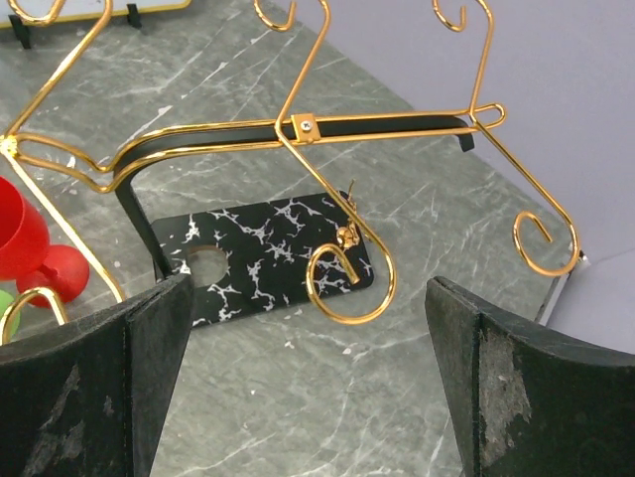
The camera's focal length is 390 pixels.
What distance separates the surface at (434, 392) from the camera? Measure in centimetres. 49.4 centimetres
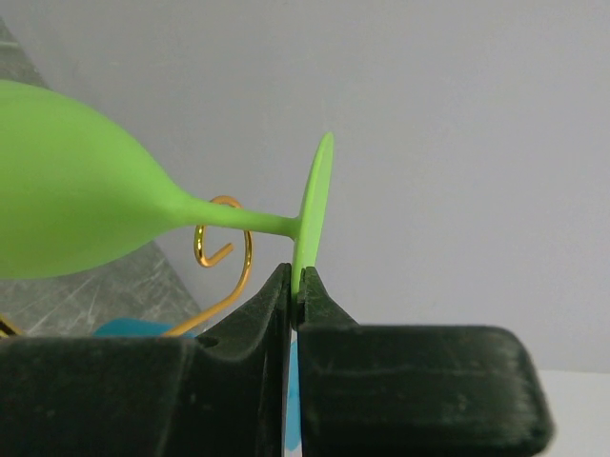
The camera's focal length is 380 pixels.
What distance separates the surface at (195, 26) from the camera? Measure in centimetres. 33.3 centimetres
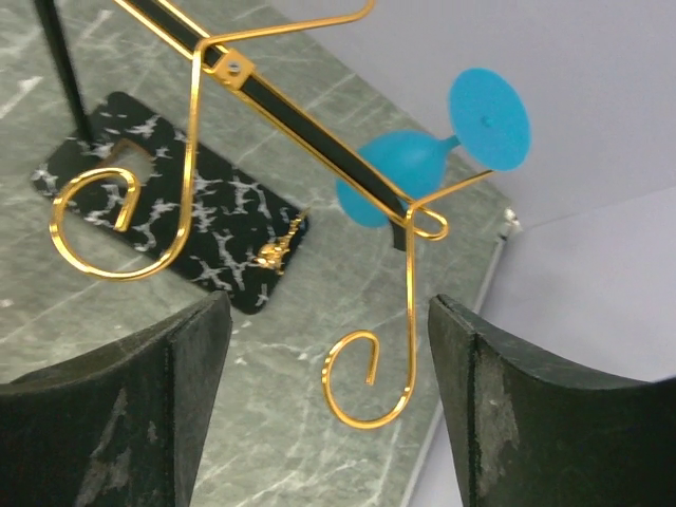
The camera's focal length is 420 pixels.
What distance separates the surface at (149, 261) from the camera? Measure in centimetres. 44.4 centimetres
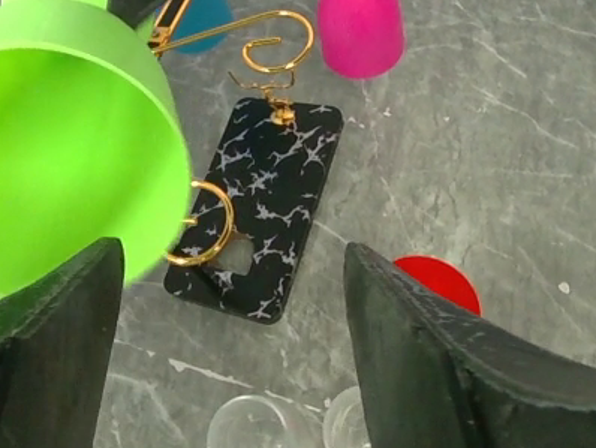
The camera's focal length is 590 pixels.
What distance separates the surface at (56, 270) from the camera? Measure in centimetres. 11.6 centimetres
